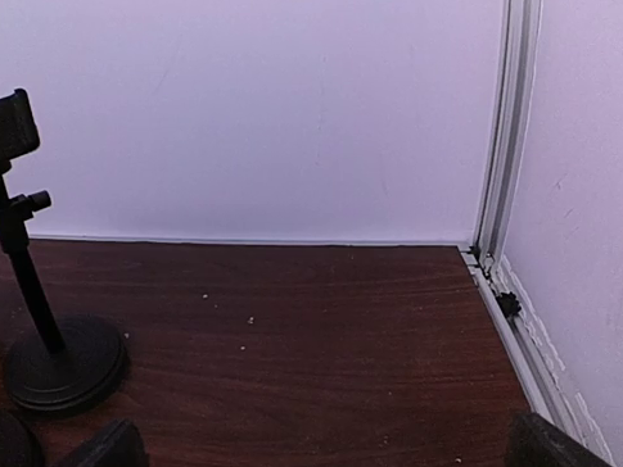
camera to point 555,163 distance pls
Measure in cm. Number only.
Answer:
37.0
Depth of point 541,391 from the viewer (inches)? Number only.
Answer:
12.0
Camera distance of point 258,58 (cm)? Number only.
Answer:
43.2
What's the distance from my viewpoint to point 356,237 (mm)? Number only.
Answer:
524
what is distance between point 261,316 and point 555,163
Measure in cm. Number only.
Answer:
31.3
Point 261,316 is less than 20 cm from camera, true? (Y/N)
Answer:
N
